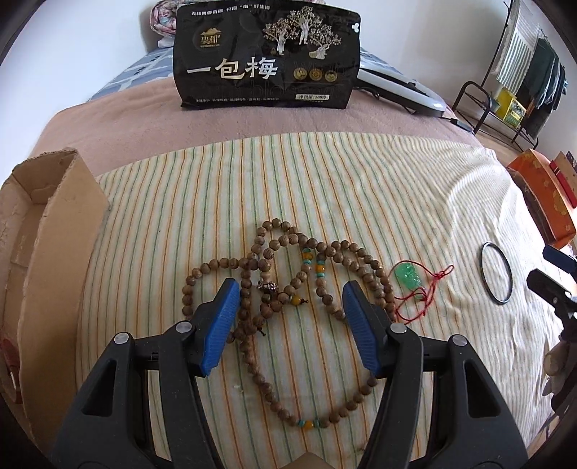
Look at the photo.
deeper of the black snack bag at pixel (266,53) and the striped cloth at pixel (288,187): The black snack bag.
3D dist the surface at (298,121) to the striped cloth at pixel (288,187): 11.5 cm.
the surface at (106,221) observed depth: 14.2 cm.
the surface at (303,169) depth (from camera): 19.1 cm.
